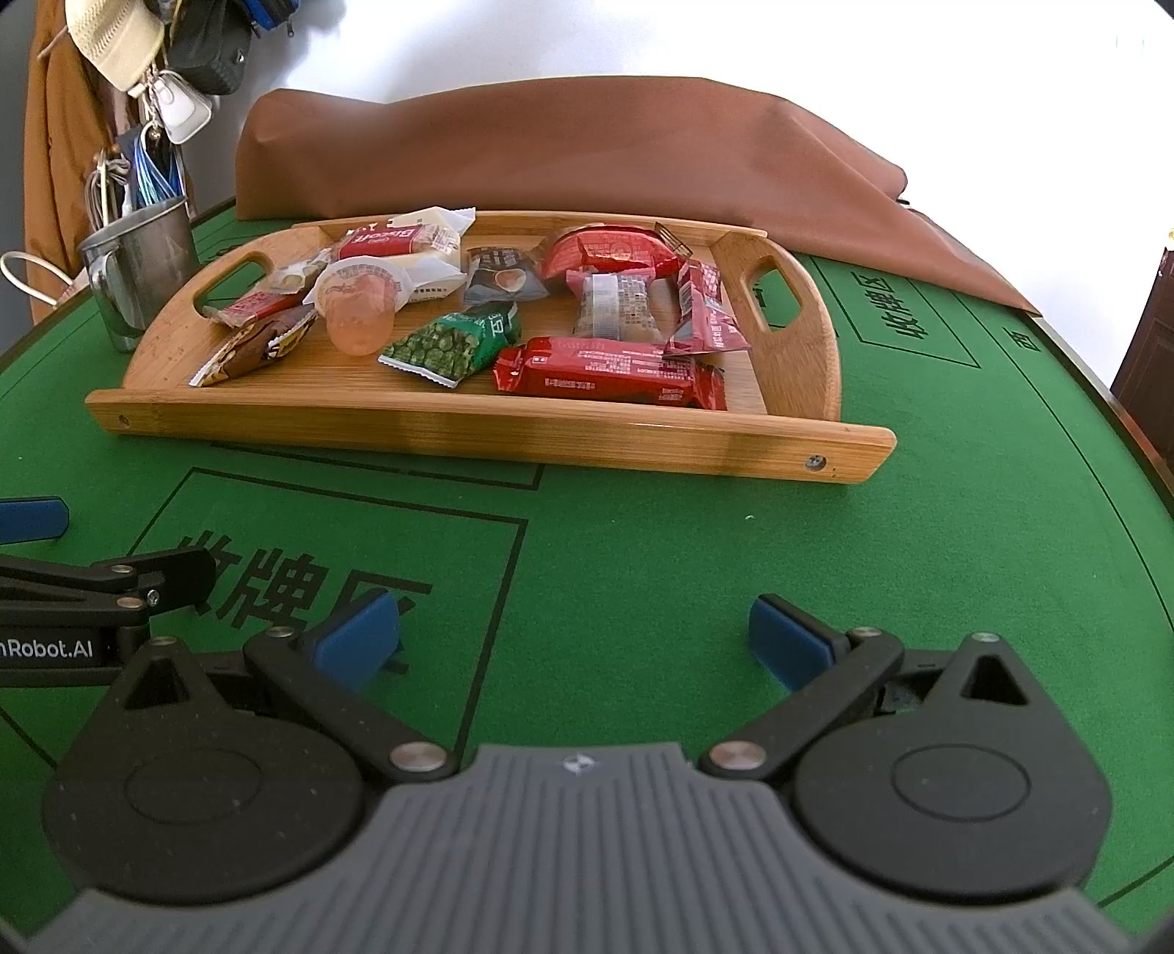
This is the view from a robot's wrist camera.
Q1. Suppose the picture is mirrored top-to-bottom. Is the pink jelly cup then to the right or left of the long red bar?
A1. left

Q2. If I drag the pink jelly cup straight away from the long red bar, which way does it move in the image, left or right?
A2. left

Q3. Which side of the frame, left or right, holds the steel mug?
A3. left

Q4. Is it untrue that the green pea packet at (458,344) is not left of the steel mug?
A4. no

